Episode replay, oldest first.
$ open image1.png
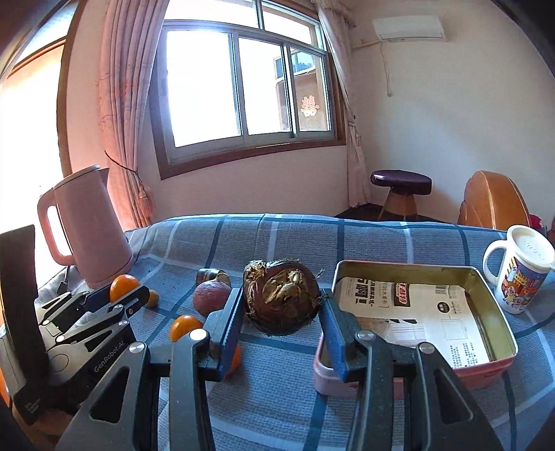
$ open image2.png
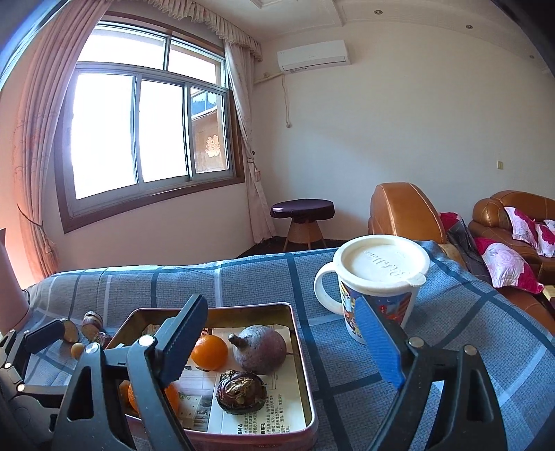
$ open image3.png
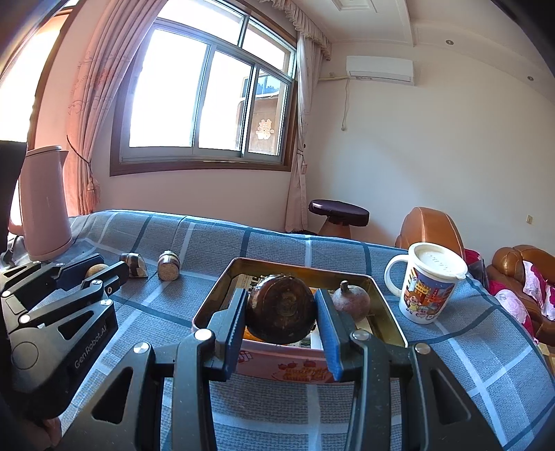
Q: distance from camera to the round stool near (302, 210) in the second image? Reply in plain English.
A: The camera is separated from the round stool near (302, 210) in the second image by 1.82 m.
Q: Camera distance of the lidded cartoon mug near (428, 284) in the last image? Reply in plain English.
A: The camera is separated from the lidded cartoon mug near (428, 284) in the last image by 0.22 m.
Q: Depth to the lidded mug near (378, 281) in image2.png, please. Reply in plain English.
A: The z-distance from the camera to the lidded mug near (378, 281) in image2.png is 0.17 m.
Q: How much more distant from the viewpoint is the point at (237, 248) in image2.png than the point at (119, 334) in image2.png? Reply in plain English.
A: The depth offset of the point at (237, 248) in image2.png relative to the point at (119, 334) in image2.png is 2.02 m.
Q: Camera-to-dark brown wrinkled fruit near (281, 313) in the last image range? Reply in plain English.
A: The range from the camera to the dark brown wrinkled fruit near (281, 313) in the last image is 0.10 m.
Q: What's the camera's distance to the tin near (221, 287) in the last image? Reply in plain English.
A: The z-distance from the camera to the tin near (221, 287) in the last image is 0.24 m.
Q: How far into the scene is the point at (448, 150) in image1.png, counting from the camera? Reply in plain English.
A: The camera sees the point at (448, 150) in image1.png at a depth of 1.51 m.
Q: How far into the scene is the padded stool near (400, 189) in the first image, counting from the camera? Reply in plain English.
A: The camera sees the padded stool near (400, 189) in the first image at a depth of 1.63 m.
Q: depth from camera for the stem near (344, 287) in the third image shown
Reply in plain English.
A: The stem near (344, 287) in the third image shown has a depth from the camera of 0.24 m.
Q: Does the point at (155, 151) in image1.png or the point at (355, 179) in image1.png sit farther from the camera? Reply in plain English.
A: Comparing how far the point at (155, 151) in image1.png and the point at (355, 179) in image1.png are from the camera, the farther is the point at (355, 179) in image1.png.
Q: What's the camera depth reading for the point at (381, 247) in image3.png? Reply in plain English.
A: Measured from the camera, the point at (381, 247) in image3.png is 0.36 m away.
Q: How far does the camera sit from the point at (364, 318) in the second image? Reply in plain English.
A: The point at (364, 318) in the second image has a depth from the camera of 0.10 m.
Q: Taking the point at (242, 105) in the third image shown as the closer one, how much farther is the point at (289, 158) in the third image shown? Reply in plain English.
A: The extra depth of the point at (289, 158) in the third image shown over the point at (242, 105) in the third image shown is 0.64 m.
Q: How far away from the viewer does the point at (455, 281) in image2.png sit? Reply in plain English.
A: The point at (455, 281) in image2.png has a depth from the camera of 0.19 m.
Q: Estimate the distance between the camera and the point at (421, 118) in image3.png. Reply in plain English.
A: By my estimate, the point at (421, 118) in image3.png is 1.64 m from the camera.
